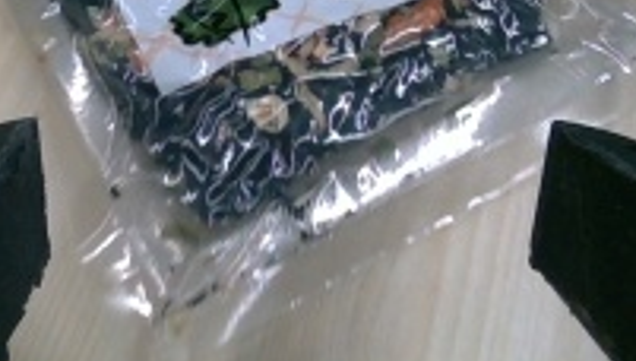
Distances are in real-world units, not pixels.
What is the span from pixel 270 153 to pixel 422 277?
5.0 centimetres

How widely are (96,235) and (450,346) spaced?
9.3 cm

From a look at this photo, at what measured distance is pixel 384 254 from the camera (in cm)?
18.5

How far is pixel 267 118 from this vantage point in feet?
0.597

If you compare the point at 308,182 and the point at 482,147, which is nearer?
the point at 308,182

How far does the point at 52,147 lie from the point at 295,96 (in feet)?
0.227

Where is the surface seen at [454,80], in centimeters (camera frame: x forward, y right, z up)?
(20.1, 3.8, 2.9)

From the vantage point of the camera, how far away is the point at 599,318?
0.090 m

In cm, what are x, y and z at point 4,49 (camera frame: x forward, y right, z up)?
(19.4, -9.4, 3.9)

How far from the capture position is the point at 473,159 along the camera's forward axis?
20.1cm

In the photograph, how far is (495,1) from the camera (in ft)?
0.691

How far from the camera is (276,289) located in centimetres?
17.7

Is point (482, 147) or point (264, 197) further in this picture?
point (482, 147)

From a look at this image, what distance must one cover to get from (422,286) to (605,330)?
95mm

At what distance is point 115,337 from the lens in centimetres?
16.6

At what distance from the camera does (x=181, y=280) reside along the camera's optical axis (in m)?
0.175

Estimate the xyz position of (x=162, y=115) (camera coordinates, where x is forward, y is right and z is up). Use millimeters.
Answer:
(178, -41, 17)

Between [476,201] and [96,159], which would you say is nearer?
[96,159]

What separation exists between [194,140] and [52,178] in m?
0.041

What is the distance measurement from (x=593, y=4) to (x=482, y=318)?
113 millimetres

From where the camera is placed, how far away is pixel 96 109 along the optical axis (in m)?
0.178
